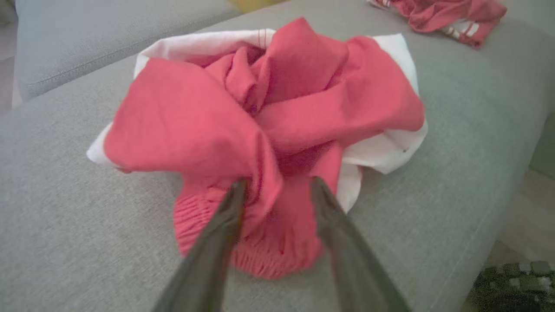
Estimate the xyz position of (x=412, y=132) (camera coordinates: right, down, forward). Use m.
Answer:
(0.091, -0.022, 0.140)

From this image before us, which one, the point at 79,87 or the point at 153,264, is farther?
the point at 79,87

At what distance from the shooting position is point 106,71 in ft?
0.912

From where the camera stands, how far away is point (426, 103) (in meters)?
0.208

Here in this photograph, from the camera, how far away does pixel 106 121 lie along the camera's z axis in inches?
7.78

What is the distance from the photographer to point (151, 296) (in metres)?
0.116

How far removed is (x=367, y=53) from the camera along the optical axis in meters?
0.158

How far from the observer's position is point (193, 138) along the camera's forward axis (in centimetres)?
9.8

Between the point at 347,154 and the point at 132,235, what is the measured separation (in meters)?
0.146

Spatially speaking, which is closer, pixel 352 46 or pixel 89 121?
pixel 352 46

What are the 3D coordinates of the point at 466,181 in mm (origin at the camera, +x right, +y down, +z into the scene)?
(156, 13, 169)

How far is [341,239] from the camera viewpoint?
0.076 meters

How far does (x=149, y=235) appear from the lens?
134mm

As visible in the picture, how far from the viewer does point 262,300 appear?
118 millimetres

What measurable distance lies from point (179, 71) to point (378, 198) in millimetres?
159

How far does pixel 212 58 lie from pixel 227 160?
117mm

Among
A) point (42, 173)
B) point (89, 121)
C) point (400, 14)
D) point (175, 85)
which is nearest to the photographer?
point (175, 85)

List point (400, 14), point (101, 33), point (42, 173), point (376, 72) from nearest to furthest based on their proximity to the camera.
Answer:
1. point (376, 72)
2. point (42, 173)
3. point (400, 14)
4. point (101, 33)

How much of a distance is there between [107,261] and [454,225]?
235 millimetres

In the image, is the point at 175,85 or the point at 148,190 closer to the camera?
the point at 175,85

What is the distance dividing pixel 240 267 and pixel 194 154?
6.7 cm

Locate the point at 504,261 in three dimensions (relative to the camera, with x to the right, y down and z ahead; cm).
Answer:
(16.3, 7.0, 14.3)

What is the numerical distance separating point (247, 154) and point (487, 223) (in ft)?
0.623
